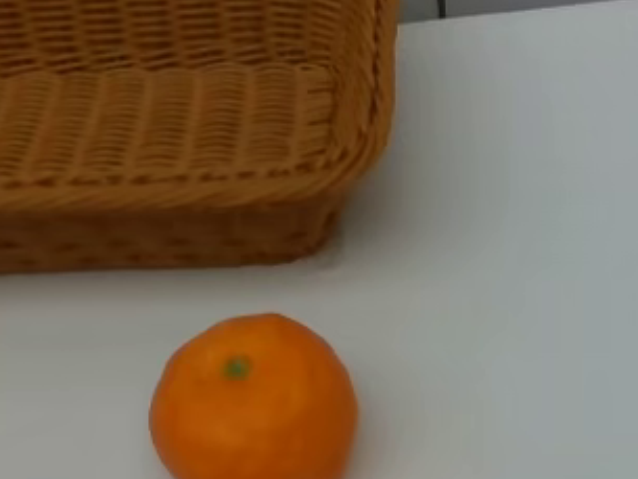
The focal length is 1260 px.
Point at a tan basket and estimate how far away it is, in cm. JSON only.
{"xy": [164, 99], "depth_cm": 63.0}
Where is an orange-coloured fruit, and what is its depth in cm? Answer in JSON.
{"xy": [252, 421], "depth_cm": 41.5}
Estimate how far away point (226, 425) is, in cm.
41.5
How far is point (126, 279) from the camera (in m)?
0.547
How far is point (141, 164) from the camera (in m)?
0.596
